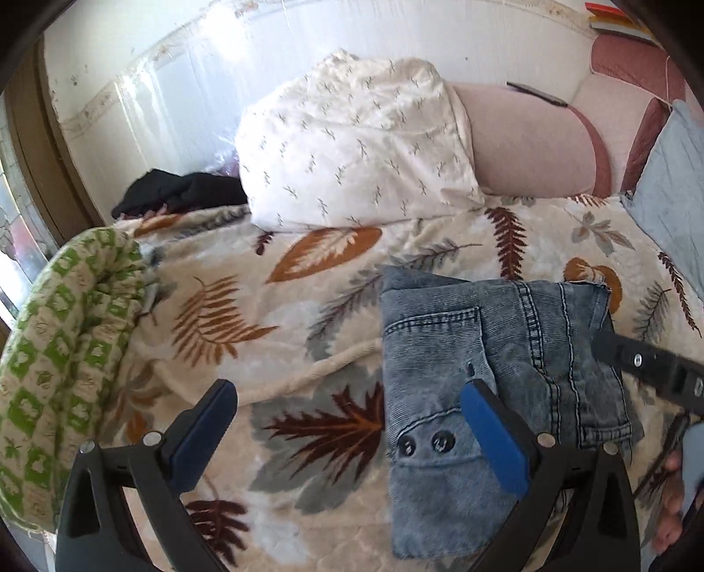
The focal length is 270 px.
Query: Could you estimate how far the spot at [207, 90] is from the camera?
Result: Roughly 522 mm.
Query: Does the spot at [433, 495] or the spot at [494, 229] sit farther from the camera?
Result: The spot at [494, 229], by depth.
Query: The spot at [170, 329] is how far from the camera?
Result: About 314 mm from the camera.
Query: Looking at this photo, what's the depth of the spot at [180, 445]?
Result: Roughly 62 mm.
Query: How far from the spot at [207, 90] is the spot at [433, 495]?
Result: Roughly 942 mm in a straight line.
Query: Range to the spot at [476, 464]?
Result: About 129 mm from the camera.
